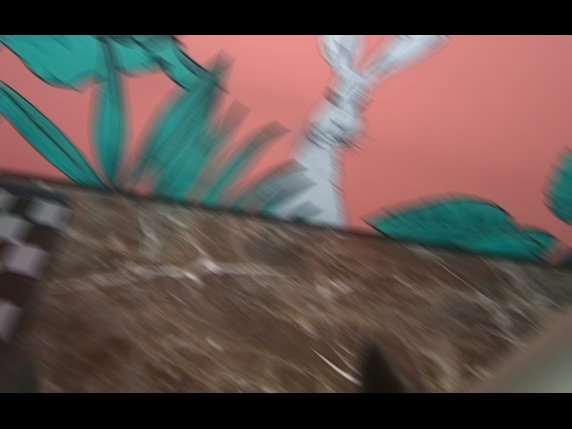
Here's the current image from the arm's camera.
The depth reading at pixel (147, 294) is 36 cm.
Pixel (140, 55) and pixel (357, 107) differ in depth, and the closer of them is pixel (140, 55).
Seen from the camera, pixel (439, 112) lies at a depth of 53 cm.
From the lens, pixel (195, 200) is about 52 cm away.
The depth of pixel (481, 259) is 66 cm.
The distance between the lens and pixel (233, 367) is 36 cm.
